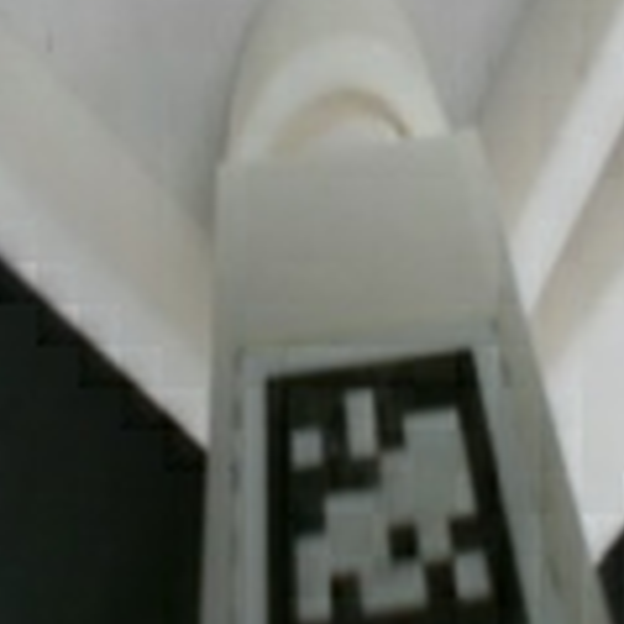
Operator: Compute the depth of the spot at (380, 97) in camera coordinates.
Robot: 10.6 centimeters from the camera.
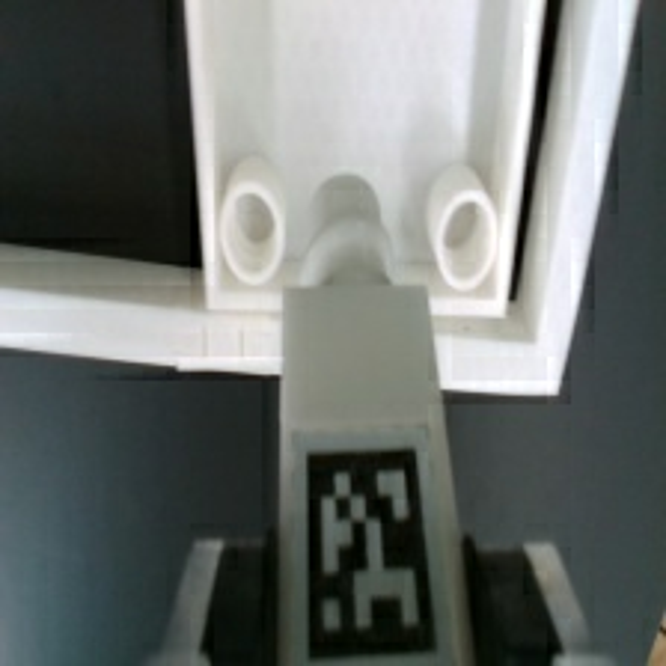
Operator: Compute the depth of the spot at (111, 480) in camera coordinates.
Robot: 31.8 centimeters from the camera.
